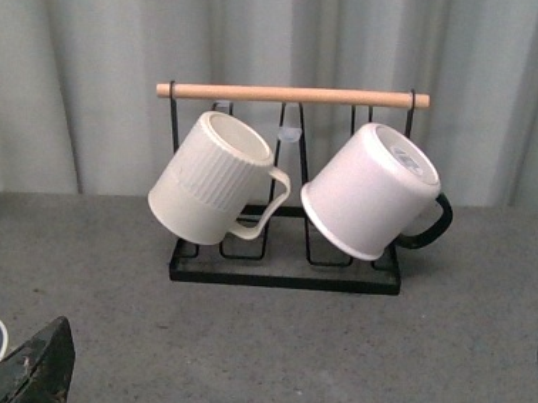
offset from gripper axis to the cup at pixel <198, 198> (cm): left: 5.3, down: 17.0
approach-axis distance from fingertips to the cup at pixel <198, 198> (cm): 34.9
